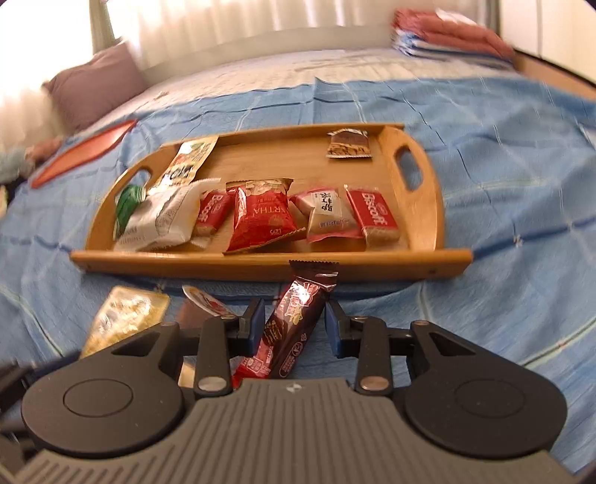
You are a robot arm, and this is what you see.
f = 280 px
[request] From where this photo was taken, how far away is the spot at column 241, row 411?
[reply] 4.8cm.
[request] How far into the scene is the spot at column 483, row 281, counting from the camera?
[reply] 17.5cm.
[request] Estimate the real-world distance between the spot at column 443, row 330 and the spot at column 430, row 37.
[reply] 129.4cm.
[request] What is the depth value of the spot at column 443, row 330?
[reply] 8.0cm.
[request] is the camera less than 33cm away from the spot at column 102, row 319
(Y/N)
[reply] Y.
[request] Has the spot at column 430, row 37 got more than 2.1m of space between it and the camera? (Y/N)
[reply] N.
